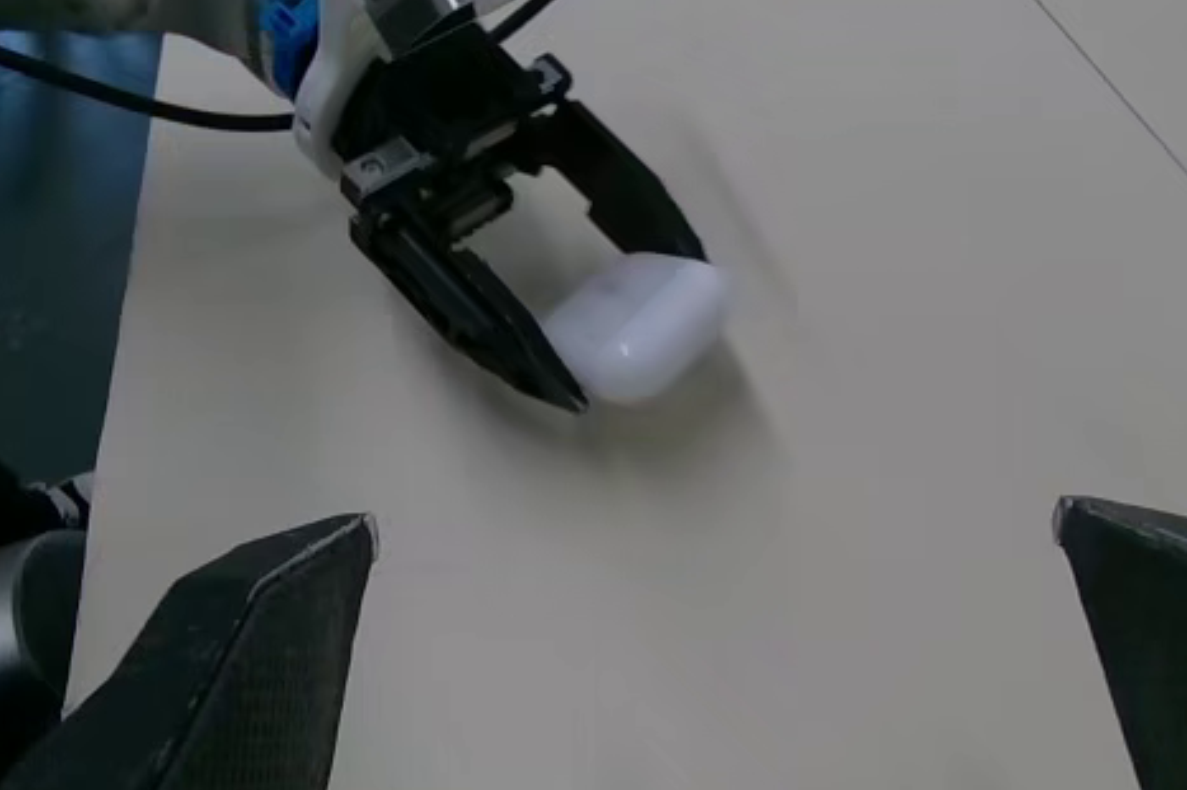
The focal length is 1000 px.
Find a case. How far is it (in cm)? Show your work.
Pixel: (649, 323)
Opposite edges: (573, 374), (717, 269)
Size in pixels = sqrt((717 - 573)**2 + (374 - 269)**2) = 178 px
Actual size ~ 5.2 cm
Distance from the camera = focal length * actual size / size in pixels = 1000 * 5.2 / 178 = 29.2 cm
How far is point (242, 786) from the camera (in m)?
0.07
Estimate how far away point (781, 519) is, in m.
0.28
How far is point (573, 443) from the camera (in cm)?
30.2
